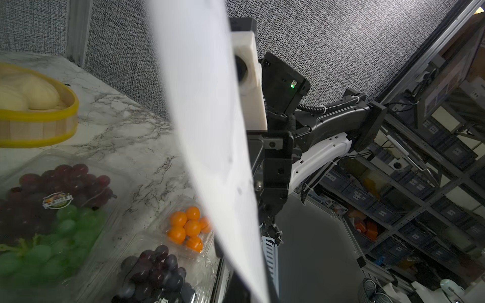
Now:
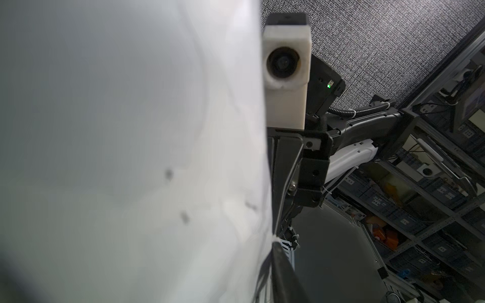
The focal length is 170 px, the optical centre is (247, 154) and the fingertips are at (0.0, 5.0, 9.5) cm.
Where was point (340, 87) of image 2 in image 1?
[305, 87]
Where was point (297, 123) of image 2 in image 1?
[260, 124]
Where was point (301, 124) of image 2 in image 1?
[264, 126]
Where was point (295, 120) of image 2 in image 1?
[257, 122]
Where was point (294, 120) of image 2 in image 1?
[256, 122]
